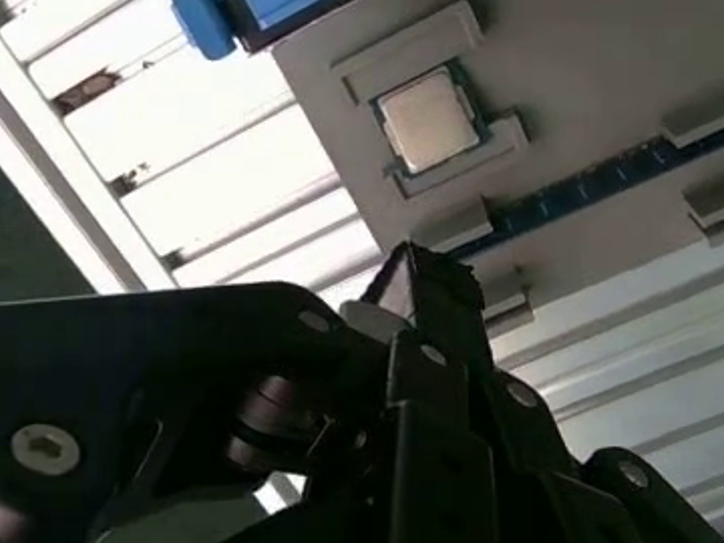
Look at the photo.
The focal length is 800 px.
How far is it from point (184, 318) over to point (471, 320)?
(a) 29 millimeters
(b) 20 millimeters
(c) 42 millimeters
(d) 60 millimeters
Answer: (d) 60 millimeters
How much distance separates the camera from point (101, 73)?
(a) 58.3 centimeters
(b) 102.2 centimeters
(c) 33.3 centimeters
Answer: (c) 33.3 centimeters
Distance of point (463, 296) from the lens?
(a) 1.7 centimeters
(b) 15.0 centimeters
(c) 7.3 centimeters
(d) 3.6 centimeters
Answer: (b) 15.0 centimeters
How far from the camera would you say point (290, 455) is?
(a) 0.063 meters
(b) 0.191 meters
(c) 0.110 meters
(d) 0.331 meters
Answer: (c) 0.110 meters
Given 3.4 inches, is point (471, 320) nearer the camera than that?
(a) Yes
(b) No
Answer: (b) No
